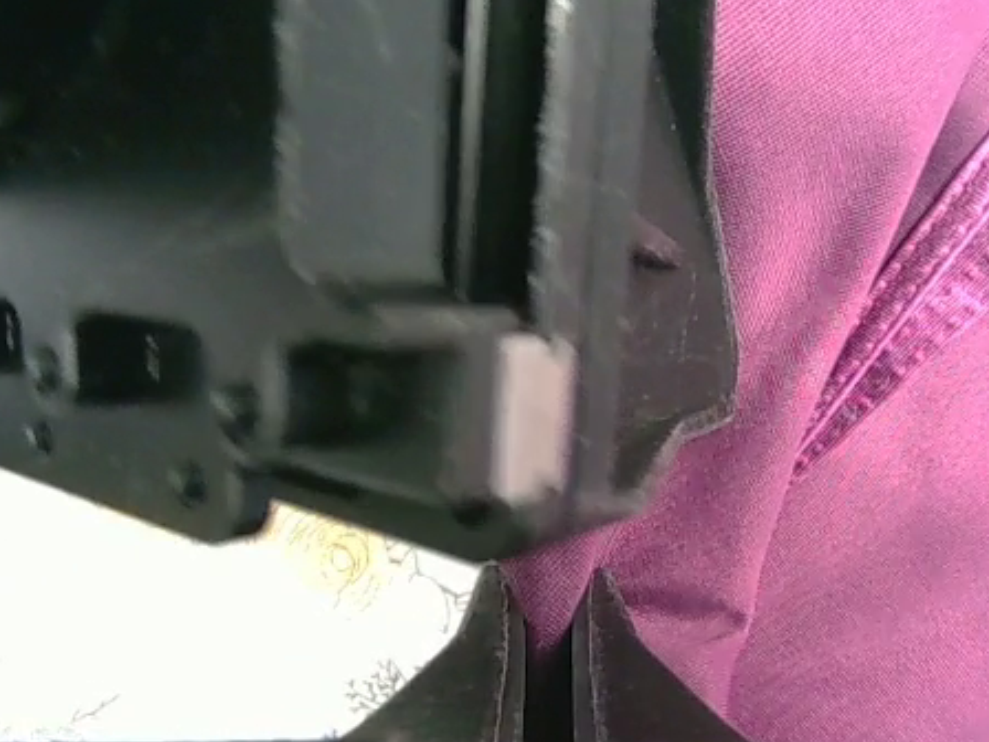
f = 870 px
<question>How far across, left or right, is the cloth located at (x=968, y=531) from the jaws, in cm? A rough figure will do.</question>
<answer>8 cm right</answer>
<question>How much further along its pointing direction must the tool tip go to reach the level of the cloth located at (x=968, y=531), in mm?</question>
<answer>15 mm</answer>
